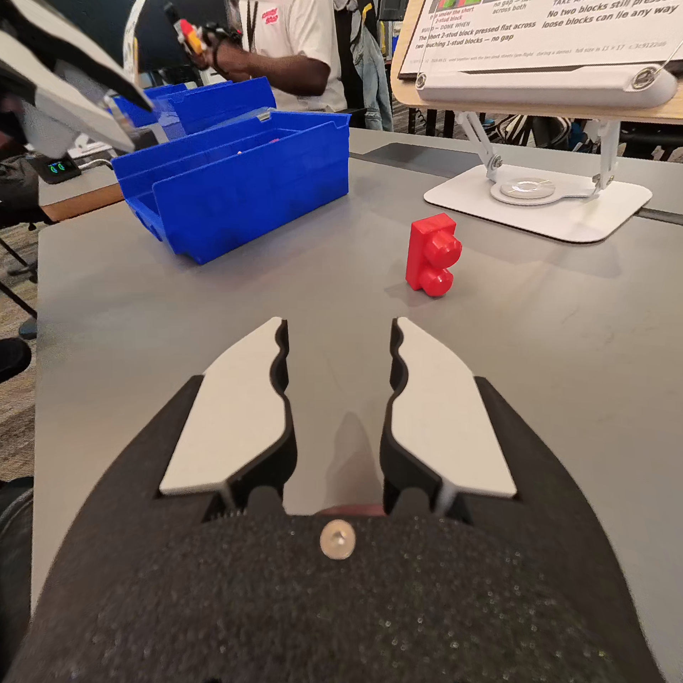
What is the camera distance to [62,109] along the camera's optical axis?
20.0cm

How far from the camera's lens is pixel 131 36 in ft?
5.135

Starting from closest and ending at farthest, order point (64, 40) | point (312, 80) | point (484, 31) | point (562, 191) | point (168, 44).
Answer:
point (64, 40)
point (484, 31)
point (562, 191)
point (312, 80)
point (168, 44)

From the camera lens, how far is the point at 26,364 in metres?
0.329

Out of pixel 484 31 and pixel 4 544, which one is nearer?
pixel 4 544

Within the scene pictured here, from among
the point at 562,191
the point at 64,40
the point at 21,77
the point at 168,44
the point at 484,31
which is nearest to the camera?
the point at 21,77

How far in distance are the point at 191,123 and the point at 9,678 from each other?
99.4 cm

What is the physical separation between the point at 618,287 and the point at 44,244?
801mm

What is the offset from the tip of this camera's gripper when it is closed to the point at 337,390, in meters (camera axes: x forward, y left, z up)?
(0.070, 0.003, -0.046)

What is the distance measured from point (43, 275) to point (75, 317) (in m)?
0.166

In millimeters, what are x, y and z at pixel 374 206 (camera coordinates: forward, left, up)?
(425, -48, 200)

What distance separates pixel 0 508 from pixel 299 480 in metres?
0.301

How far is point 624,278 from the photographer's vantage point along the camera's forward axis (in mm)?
252

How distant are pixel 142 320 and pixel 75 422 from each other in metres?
0.119

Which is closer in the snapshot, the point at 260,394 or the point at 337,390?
the point at 260,394

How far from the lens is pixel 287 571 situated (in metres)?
0.045

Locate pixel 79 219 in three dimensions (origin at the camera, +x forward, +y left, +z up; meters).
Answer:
(0.560, 0.512, 0.238)

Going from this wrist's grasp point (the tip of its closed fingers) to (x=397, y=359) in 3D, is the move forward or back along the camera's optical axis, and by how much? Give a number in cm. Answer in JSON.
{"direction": "back", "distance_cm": 4.3}

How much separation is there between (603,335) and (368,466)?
0.660 feet

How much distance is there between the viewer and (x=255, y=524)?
51mm

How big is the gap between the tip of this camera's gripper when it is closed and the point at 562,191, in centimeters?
39.2

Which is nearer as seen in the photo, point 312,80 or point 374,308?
point 374,308

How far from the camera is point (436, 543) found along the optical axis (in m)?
0.049

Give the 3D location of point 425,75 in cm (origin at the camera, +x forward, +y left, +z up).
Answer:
(29.8, -8.7, 27.7)

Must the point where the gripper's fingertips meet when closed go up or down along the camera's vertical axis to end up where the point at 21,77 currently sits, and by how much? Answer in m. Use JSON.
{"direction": "up", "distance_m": 0.160}

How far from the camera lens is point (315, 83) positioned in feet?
3.472

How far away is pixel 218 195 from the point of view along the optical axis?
33.7 cm
